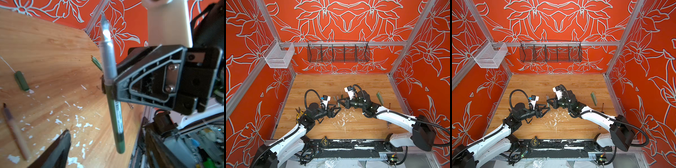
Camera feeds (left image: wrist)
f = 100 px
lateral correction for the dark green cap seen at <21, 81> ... left
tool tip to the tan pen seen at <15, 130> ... 215 mm
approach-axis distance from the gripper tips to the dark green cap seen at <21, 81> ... 165 mm
